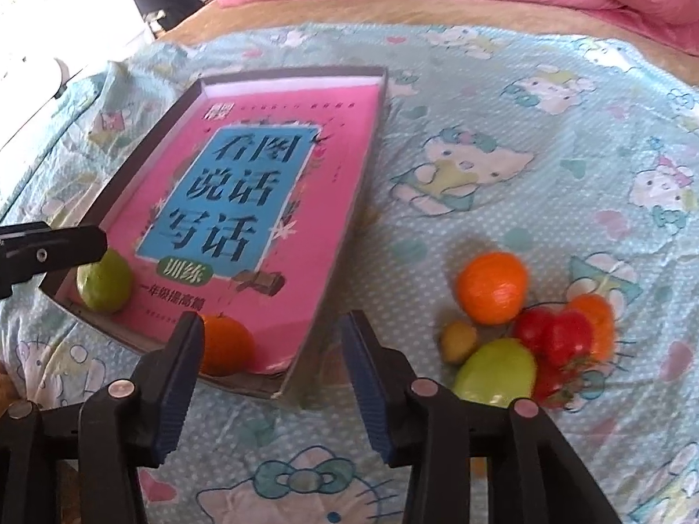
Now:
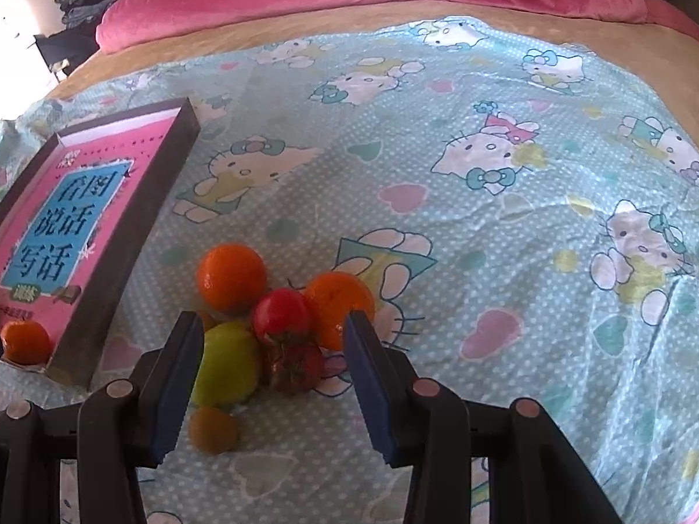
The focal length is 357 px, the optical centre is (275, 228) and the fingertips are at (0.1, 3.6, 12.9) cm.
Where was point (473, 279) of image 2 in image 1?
[666, 312]
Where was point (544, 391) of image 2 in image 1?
out of view
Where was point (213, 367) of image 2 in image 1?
[505, 388]
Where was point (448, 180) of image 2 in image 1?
[640, 213]
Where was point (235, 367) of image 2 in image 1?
[519, 385]
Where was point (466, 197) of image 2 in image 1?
[655, 233]
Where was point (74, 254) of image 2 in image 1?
[263, 230]
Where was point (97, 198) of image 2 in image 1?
[281, 164]
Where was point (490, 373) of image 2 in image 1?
[676, 395]
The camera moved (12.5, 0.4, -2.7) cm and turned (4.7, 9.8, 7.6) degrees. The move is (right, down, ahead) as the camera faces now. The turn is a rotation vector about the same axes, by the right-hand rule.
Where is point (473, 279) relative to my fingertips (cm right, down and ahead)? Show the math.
Same point in image 1: (666, 312)
Lens distortion: too large to triangulate
Depth by eye ≈ 18.5 cm
Right of the camera ≈ 11.6 cm
Down from the camera ≈ 3.0 cm
Offset = (right, down, depth) - fingertips = (11.6, 3.0, 18.5) - (0.1, 3.6, 12.9) = (11.5, -0.6, 5.6) cm
Between the fingers? no
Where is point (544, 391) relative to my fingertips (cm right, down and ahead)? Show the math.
Same point in image 1: out of view, so can't triangulate
Depth by eye ≈ 12.4 cm
Right of the camera ≈ 13.2 cm
Down from the camera ≈ 8.0 cm
Offset = (right, down, depth) - fingertips = (13.2, 8.0, 12.4) - (0.1, 3.6, 12.9) = (13.1, 4.4, -0.5) cm
Between the fingers? no
